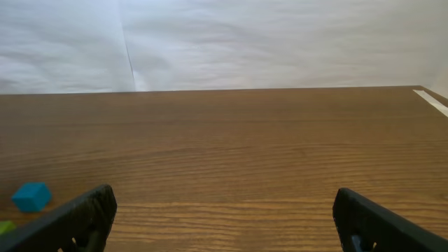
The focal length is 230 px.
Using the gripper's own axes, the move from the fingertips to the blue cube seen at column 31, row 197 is 24.8 centimetres left, 14.2 centimetres down and 13.7 centimetres forward.
